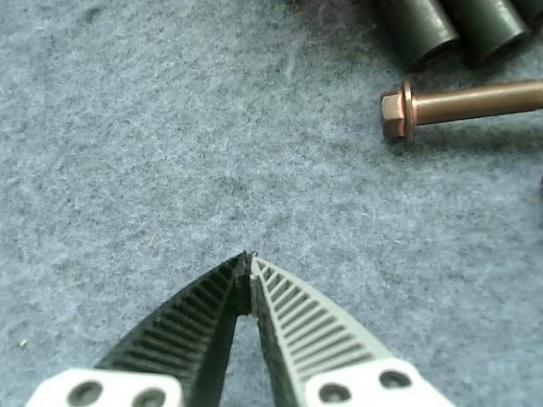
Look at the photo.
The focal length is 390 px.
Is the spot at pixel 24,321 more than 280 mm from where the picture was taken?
No

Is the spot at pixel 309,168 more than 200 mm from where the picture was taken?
No

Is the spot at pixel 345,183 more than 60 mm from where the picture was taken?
Yes

